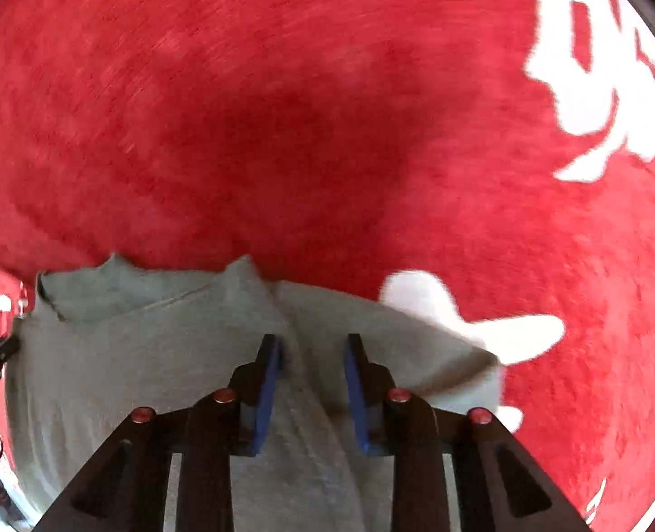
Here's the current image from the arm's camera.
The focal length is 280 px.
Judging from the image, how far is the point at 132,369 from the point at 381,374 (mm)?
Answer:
Roughly 130 mm.
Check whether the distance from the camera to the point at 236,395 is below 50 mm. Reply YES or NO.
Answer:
NO
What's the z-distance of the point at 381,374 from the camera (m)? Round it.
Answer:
Close to 0.09 m.
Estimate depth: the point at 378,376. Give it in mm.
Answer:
It's 88 mm away.
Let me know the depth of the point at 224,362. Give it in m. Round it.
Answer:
Looks like 0.11 m.
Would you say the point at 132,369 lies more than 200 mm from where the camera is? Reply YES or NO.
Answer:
NO
